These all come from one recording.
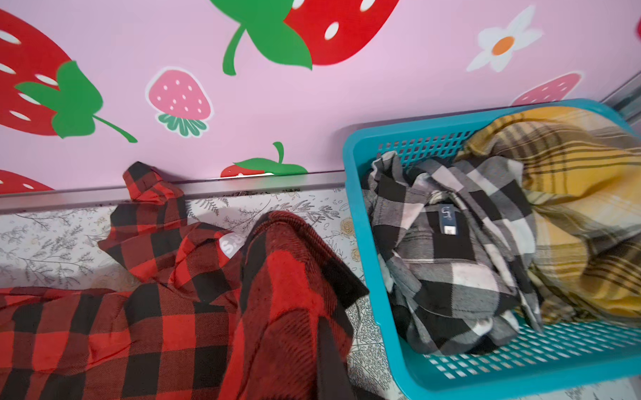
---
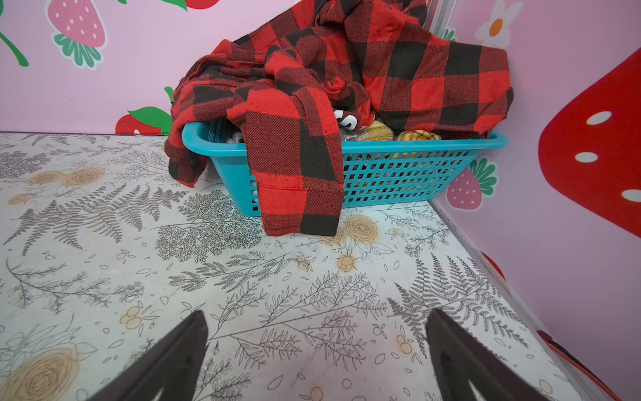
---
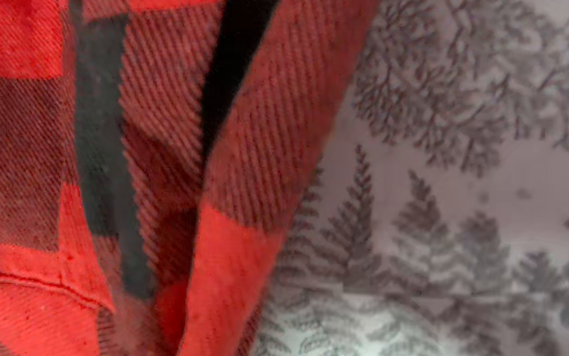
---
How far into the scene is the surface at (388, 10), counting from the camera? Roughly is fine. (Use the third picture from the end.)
Estimated at 8 inches.

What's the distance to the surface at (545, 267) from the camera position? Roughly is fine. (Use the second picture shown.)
It's 10 inches away.

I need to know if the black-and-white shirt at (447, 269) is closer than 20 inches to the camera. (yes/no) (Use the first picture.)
yes

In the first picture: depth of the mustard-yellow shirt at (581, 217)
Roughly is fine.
It's roughly 10 inches from the lens.

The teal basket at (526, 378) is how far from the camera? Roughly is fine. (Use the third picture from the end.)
Somewhere near 8 inches.

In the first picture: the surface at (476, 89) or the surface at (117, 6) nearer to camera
The surface at (117, 6) sits closer.

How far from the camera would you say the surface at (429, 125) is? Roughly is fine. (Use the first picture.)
12 inches from the camera.

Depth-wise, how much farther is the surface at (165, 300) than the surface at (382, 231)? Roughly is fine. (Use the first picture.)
The gap is 2 inches.

